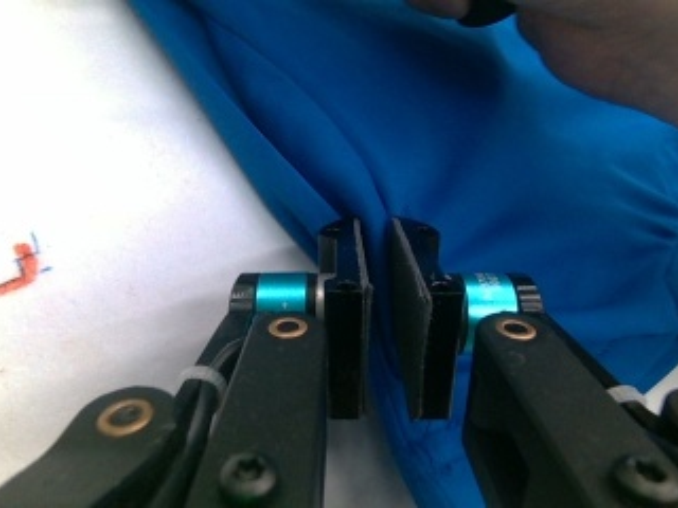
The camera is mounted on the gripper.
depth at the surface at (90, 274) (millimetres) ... 94
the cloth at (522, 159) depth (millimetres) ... 161
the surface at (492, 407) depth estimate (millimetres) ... 68
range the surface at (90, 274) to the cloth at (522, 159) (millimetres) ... 139
